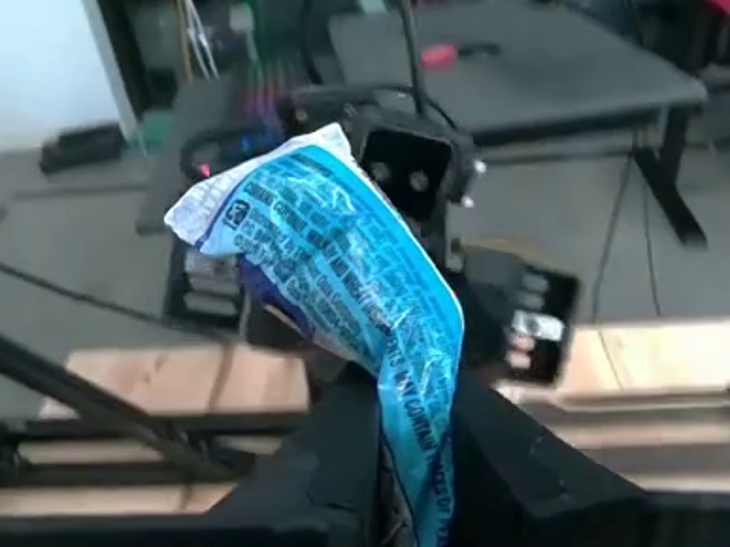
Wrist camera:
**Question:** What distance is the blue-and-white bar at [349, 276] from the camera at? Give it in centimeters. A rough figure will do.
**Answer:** 9 cm.

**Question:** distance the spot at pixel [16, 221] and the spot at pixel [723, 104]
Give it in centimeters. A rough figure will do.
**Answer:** 363 cm.

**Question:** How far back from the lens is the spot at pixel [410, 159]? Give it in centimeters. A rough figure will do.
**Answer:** 28 cm.

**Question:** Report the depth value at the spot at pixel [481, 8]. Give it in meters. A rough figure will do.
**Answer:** 1.27 m.

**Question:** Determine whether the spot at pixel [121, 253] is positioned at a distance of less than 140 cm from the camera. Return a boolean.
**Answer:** False

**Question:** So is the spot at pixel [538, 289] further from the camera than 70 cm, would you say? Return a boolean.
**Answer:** False

